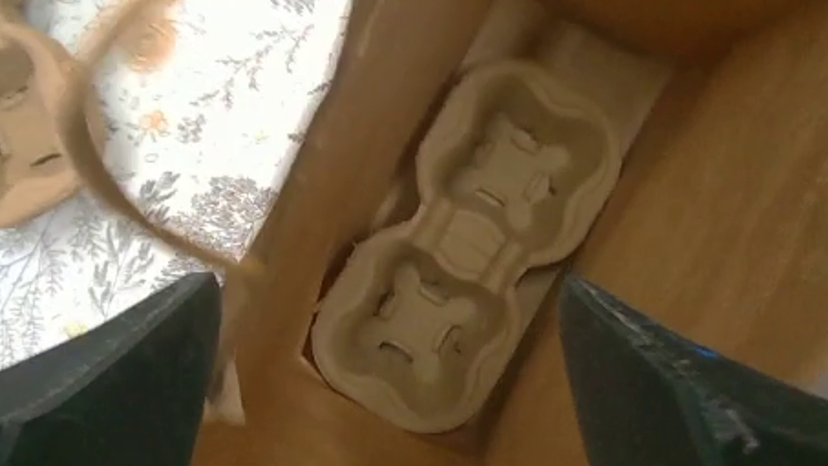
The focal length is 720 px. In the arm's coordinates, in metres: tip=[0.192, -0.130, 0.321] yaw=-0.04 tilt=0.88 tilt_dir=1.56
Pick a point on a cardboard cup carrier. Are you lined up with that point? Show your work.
Cardboard cup carrier: at (465, 240)
Going straight down, the gripper lands at: (407, 240)
Error right in the image ≈ 0.033 m
Error up in the image ≈ 0.000 m
Image right, in the arm's axes = (cos(yaw), sin(yaw)) = (cos(-0.04), sin(-0.04)) = (0.999, -0.040)
Image up, in the arm's axes = (-sin(yaw), cos(yaw)) = (0.040, 0.999)
Move = error right * image right + error up * image up = 0.033 * (0.999, -0.040) + 0.000 * (0.040, 0.999) = (0.033, -0.001) m
New position = tip + move = (0.192, -0.130) + (0.033, -0.001) = (0.225, -0.131) m
Distance to move = sqrt(0.033^2 + (-0.001)^2) = 0.033 m
Lined up (within 0.02 m)? 0.033 >= 0.02, so no
